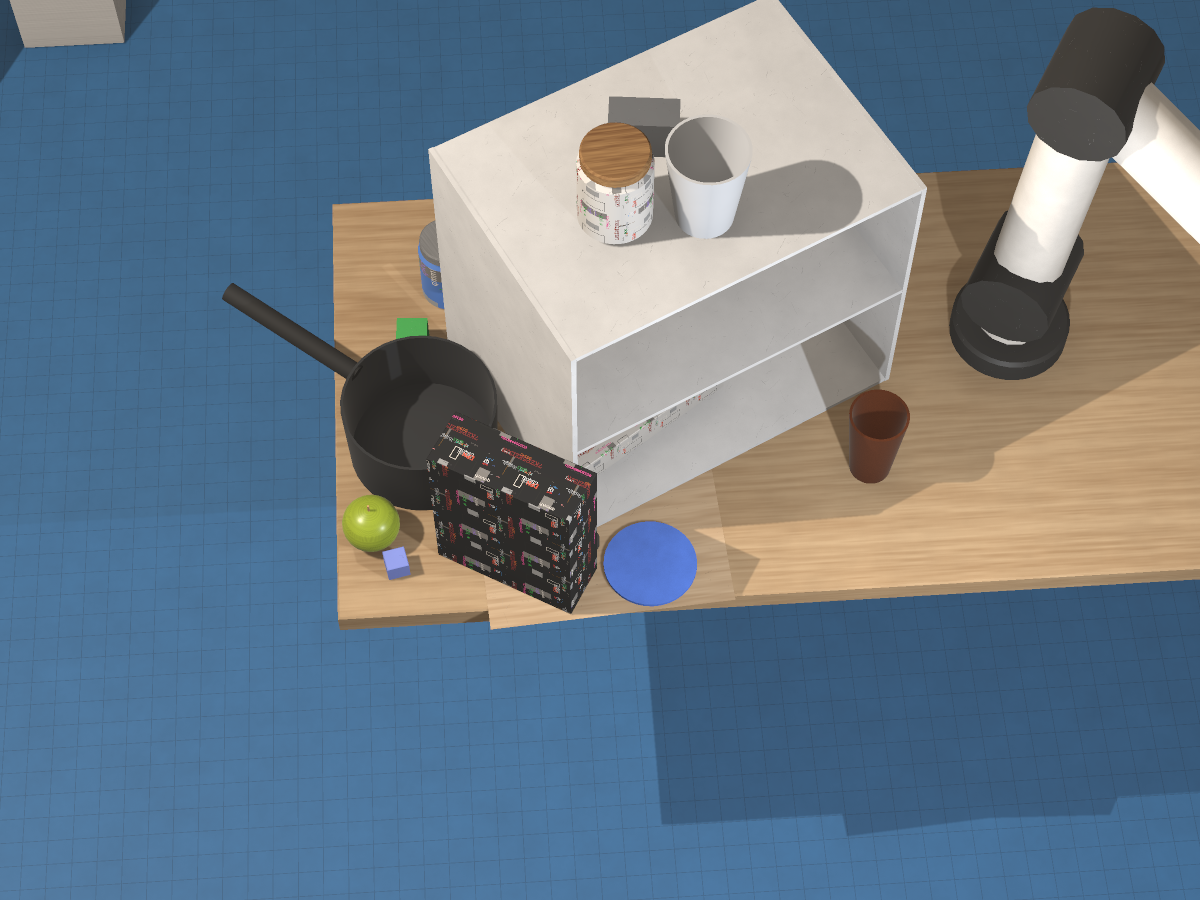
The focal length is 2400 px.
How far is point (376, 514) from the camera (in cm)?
257.5
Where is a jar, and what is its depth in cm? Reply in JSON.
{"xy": [615, 183], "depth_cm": 228.5}
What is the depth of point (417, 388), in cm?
271.5
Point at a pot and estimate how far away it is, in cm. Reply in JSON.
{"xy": [392, 400], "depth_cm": 270.7}
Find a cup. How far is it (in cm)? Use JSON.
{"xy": [875, 434], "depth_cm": 265.3}
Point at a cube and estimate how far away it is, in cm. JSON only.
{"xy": [396, 563], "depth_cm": 258.2}
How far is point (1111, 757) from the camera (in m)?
3.179
